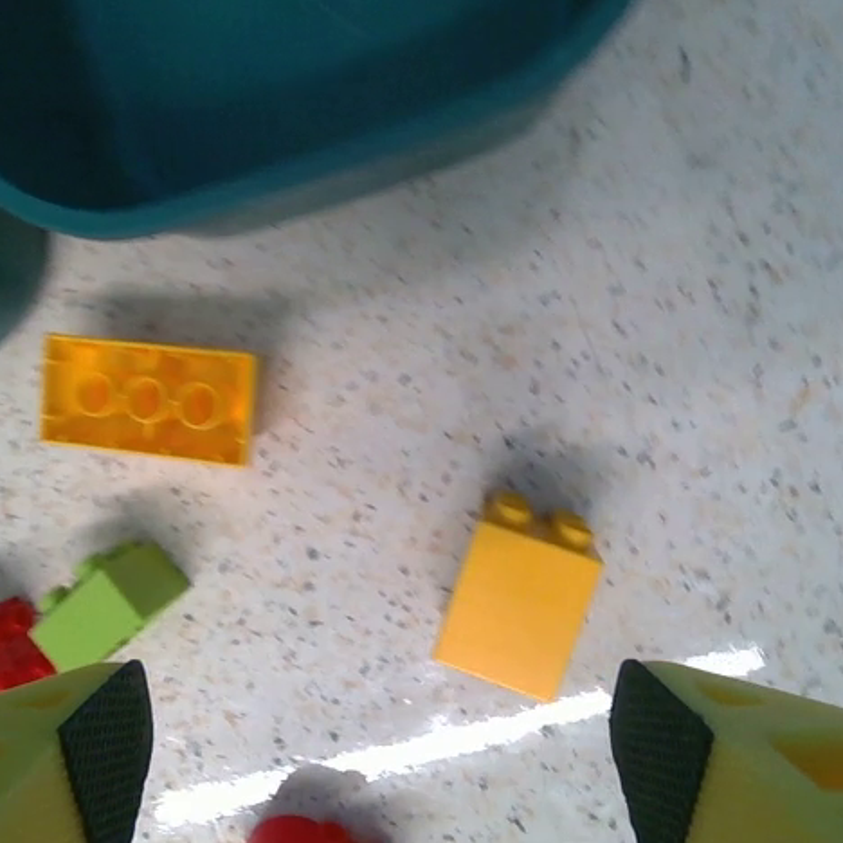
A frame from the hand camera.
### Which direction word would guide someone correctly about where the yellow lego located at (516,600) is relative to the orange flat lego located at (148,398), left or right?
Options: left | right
right

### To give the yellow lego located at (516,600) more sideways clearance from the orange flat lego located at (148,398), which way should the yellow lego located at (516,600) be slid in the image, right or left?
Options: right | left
right

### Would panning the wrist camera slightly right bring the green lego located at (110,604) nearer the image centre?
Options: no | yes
no

